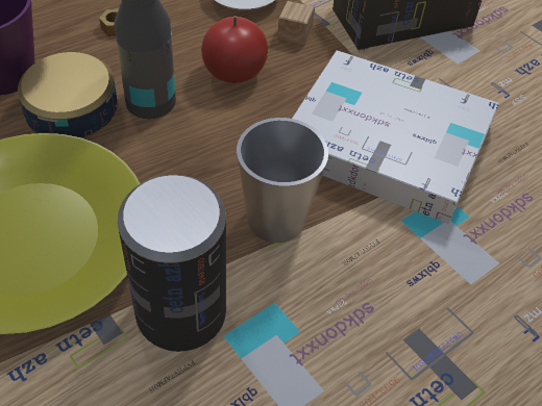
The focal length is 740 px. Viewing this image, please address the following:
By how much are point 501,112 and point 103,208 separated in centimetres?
36.3

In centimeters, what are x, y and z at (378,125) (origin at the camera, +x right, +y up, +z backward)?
(8.9, 6.5, -62.1)

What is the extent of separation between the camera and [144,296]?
464 mm

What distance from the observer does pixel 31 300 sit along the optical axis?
527 mm

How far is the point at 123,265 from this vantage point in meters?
0.535

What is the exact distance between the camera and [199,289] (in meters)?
0.456

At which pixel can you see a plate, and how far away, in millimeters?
(18,233), 566 millimeters

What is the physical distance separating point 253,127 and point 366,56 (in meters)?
0.224

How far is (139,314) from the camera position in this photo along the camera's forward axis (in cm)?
49.6

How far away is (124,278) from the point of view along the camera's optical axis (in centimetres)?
55.1

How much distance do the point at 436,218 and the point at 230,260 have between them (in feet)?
0.549

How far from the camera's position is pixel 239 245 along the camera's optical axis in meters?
0.575

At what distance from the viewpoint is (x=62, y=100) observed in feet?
2.017

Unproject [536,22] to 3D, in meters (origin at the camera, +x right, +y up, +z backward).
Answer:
(0.264, 0.181, -0.759)
